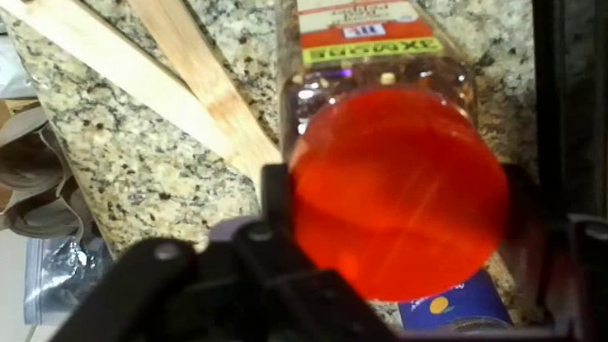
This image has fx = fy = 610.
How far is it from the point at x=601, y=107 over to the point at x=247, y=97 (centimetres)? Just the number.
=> 18.3
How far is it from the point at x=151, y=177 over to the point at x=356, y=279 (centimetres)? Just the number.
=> 23.9
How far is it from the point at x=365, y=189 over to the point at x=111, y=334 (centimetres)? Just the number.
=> 7.2
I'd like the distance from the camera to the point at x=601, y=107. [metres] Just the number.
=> 0.293
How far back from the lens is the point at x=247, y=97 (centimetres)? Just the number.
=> 34.5
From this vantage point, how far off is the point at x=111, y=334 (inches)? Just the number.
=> 3.7
